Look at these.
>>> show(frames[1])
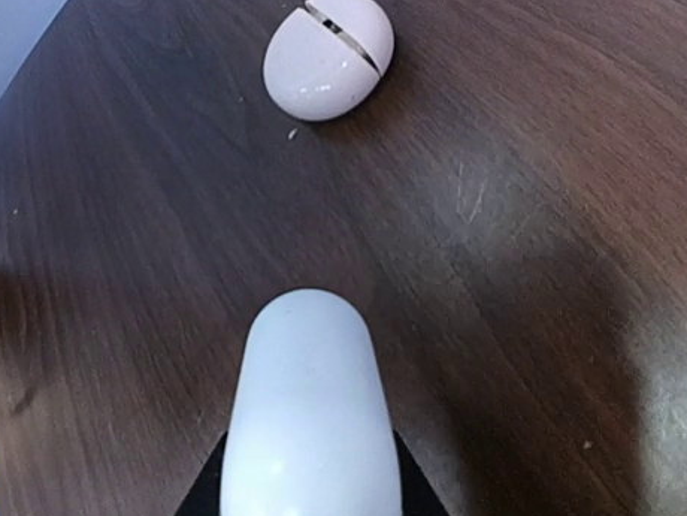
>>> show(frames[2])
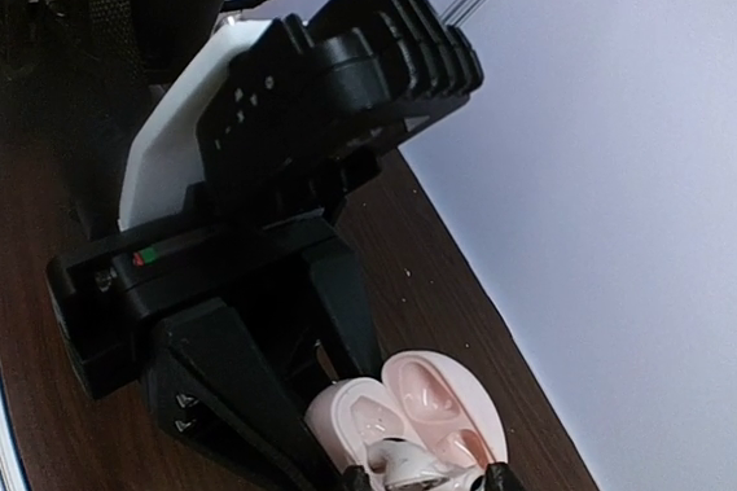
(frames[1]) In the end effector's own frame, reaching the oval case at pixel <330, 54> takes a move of 0.8 cm to the right, 6.0 cm up and 10.8 cm forward.
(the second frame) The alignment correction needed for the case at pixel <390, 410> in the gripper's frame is 0.9 cm to the left and 0.7 cm up.
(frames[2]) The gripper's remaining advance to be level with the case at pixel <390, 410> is 1.9 cm.
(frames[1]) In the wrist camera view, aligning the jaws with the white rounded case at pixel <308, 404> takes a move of 0.0 cm to the left and 2.7 cm up.
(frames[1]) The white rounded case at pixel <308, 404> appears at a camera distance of 7.3 cm.
